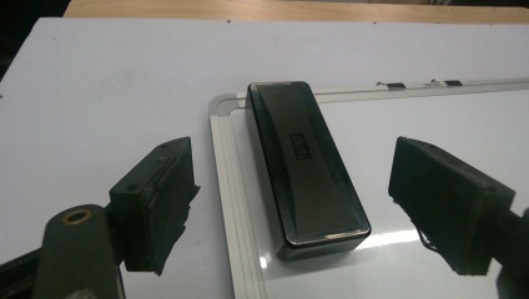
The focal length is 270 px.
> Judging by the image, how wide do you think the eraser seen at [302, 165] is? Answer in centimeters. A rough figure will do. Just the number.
5
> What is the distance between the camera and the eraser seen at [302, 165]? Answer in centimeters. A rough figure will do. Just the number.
16
